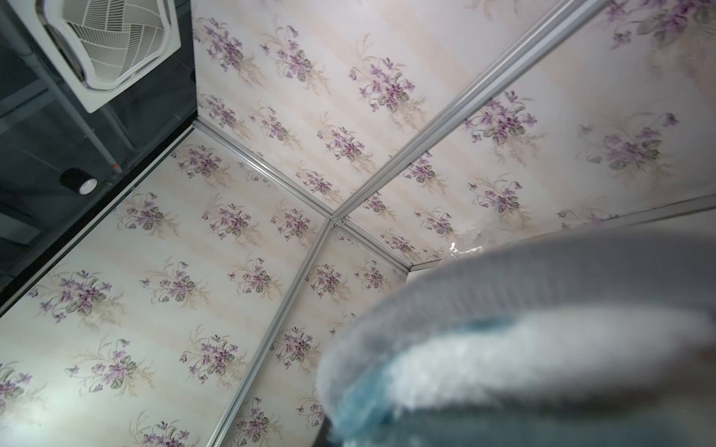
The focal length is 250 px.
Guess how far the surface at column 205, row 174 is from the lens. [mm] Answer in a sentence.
The distance from the camera to the surface at column 205, row 174 is 835mm.
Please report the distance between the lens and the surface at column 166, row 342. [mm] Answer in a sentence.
Relative to the camera, the surface at column 166, row 342 sits at a depth of 686mm.
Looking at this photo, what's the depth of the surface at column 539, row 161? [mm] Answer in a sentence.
Measured from the camera, the surface at column 539, row 161 is 509mm away.
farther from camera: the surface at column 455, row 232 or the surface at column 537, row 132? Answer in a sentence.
Of the two, the surface at column 455, row 232 and the surface at column 537, row 132, the farther is the surface at column 455, row 232.
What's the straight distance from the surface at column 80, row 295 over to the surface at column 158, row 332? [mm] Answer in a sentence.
Going straight from the surface at column 80, row 295 to the surface at column 158, row 332 covers 195mm.
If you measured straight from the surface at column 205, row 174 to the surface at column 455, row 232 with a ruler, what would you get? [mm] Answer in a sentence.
The real-world distance between the surface at column 205, row 174 and the surface at column 455, row 232 is approximately 834mm.
